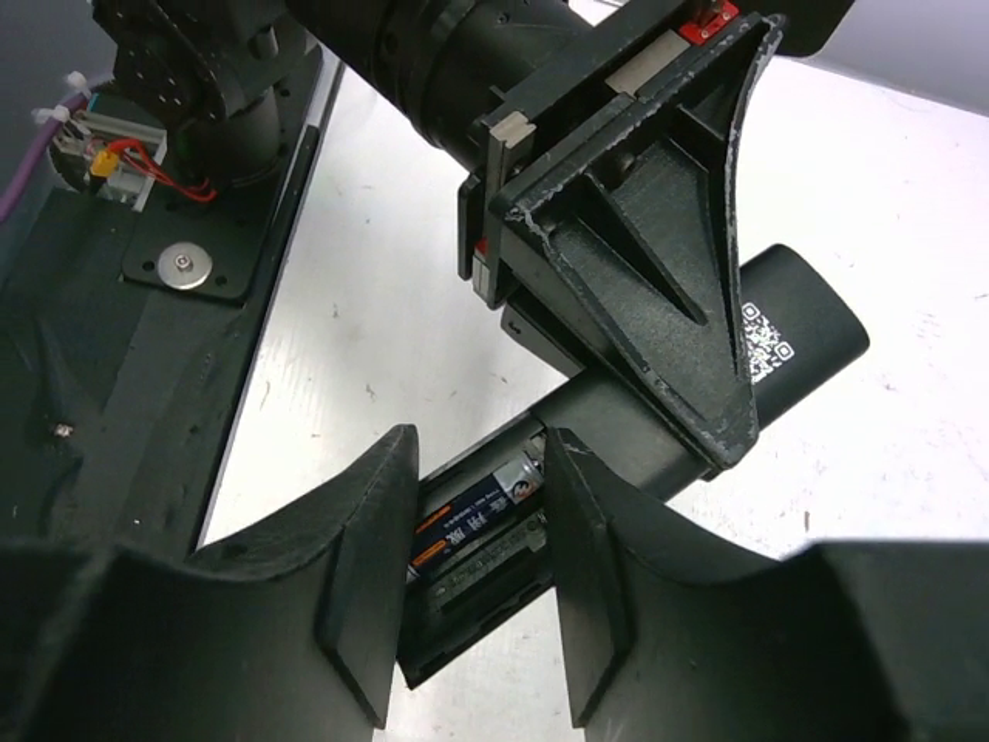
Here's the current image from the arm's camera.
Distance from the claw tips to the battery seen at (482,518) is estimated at 1.8 centimetres.
